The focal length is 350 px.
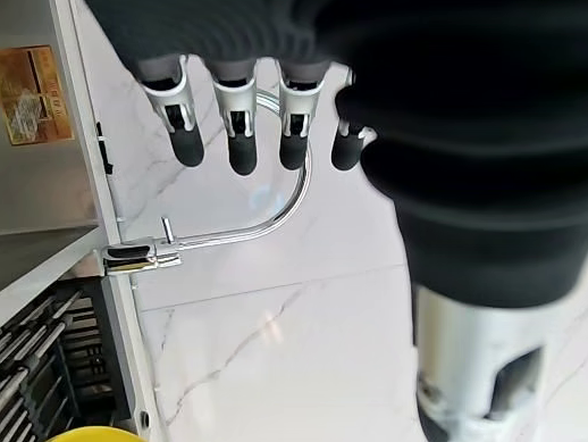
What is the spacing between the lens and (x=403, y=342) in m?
0.764

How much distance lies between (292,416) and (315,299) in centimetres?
26.4

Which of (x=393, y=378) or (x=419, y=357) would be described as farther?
(x=393, y=378)

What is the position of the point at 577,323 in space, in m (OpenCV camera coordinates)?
(0.673, 0.243, 0.828)

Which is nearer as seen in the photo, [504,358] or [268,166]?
[504,358]

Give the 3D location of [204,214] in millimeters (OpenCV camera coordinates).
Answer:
(-158, -12, 619)

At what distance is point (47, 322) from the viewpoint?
33.2 cm

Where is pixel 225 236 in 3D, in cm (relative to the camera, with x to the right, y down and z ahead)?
(-11.0, 2.5, 55.6)

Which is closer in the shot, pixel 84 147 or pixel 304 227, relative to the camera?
pixel 84 147

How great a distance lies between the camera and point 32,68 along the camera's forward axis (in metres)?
0.432

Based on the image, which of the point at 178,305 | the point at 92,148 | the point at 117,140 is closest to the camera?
the point at 92,148

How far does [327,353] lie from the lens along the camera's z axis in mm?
726

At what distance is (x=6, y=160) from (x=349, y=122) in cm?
52.1

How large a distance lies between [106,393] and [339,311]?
1.422 ft

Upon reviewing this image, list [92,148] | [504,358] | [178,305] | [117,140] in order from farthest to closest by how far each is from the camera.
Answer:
[178,305] → [117,140] → [92,148] → [504,358]

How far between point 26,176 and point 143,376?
0.370 metres

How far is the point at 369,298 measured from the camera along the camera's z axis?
726mm

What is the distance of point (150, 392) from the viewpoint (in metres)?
0.625

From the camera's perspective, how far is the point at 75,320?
437 millimetres

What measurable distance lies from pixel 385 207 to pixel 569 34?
2.211 feet

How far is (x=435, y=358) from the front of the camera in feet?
0.218

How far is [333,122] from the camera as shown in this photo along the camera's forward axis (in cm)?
64.9
